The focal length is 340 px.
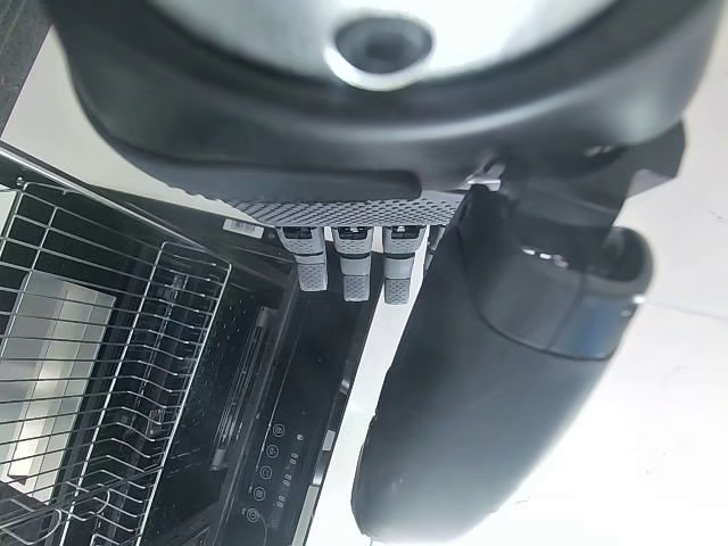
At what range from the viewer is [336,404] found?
0.391 meters

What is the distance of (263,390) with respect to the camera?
409 mm

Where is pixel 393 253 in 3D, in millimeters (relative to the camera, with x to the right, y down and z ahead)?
(5, -15, 157)

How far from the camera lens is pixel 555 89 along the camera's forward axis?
1.89 inches

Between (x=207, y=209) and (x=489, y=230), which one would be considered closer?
(x=489, y=230)

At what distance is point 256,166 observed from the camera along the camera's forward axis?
2.41 inches

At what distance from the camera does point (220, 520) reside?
395mm

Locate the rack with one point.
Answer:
[104,341]

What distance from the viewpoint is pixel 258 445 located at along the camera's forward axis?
1.327 ft

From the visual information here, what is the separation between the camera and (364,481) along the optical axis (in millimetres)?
86

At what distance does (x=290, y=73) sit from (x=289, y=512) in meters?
0.447

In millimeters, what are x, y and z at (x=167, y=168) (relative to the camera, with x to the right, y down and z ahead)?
(-38, -21, 61)

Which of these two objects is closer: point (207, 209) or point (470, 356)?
point (470, 356)

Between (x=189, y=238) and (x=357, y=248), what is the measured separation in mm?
348

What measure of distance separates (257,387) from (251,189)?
1.277ft

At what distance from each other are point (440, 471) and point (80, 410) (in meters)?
0.555

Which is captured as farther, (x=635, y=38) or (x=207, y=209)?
(x=207, y=209)

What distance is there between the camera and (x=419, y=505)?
7.8cm
